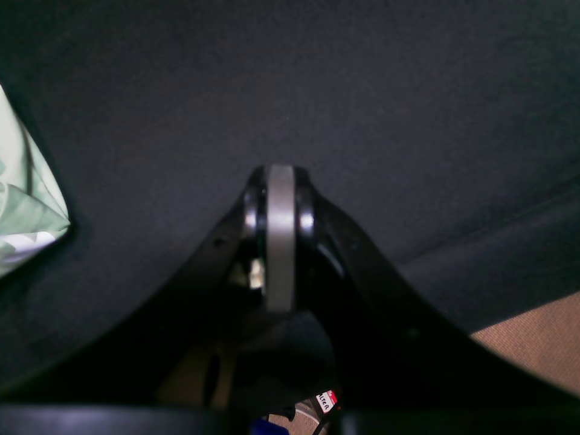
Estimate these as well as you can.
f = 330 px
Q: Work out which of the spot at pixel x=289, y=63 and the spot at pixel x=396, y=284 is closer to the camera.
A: the spot at pixel x=396, y=284
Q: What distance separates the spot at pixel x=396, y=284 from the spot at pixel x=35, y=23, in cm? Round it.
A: roughly 27 cm
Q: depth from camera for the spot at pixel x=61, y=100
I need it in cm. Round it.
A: roughly 21 cm
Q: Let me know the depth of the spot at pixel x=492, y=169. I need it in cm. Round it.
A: roughly 21 cm
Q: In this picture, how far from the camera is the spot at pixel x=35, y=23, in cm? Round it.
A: roughly 21 cm
